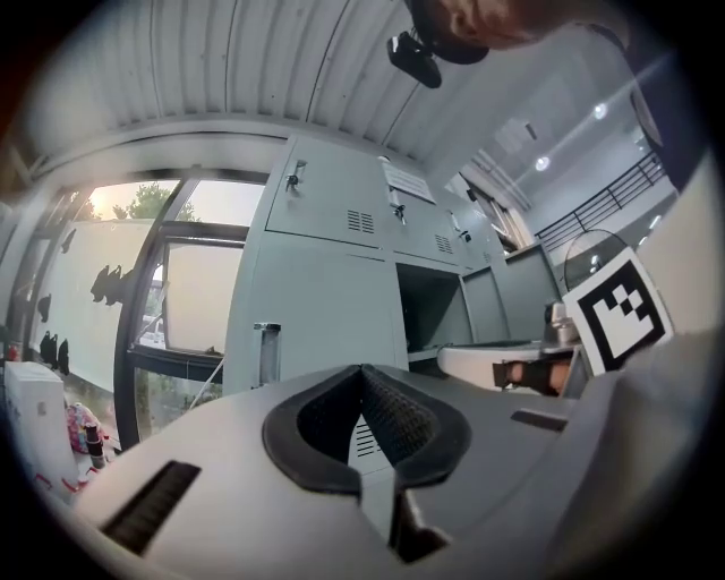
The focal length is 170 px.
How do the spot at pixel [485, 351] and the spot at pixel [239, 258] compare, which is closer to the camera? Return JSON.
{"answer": "spot at pixel [485, 351]"}
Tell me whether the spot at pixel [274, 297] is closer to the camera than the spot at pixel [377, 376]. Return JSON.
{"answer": false}
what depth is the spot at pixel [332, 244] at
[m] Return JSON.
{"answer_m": 0.347}
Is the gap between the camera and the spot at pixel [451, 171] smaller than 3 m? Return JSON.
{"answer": true}
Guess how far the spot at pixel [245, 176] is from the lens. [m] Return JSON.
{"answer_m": 1.160}
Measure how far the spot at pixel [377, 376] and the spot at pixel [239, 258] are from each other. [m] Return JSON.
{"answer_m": 1.236}
